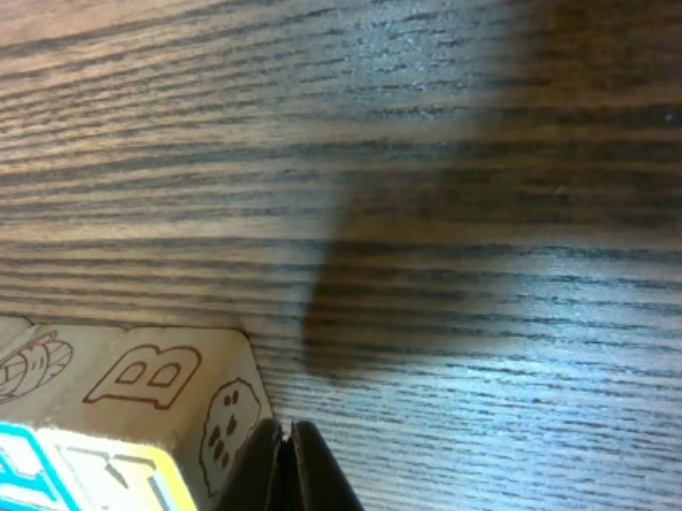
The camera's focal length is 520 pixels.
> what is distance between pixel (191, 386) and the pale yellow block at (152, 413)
0.8 centimetres
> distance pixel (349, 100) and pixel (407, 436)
6.6 centimetres
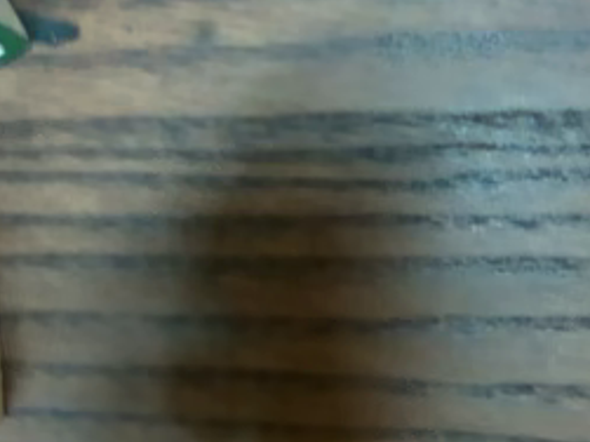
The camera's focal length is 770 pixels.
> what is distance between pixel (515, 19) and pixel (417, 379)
5.6 centimetres
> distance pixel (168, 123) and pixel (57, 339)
3.8 centimetres
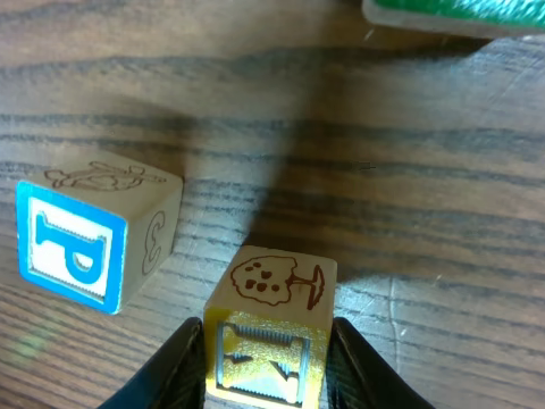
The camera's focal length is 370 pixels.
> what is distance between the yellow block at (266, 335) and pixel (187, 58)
7.2 centimetres
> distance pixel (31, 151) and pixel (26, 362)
10.3 centimetres
